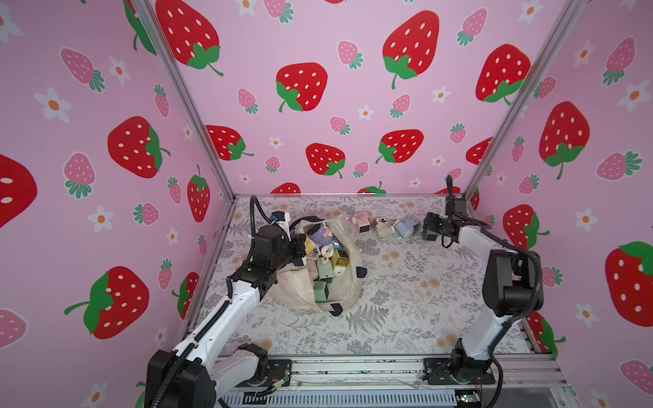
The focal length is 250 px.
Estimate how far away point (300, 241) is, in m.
0.71
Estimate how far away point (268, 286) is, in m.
0.58
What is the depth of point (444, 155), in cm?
110.9
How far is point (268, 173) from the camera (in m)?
1.17
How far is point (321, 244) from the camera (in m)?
0.94
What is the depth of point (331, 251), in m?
0.95
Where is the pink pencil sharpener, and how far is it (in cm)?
(362, 218), 107.6 cm
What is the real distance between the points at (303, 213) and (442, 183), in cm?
69.2
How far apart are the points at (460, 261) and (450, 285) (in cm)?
12.6
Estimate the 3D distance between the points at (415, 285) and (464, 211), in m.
0.34
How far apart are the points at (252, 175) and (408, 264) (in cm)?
81.6
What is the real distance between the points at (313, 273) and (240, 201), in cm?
58.7
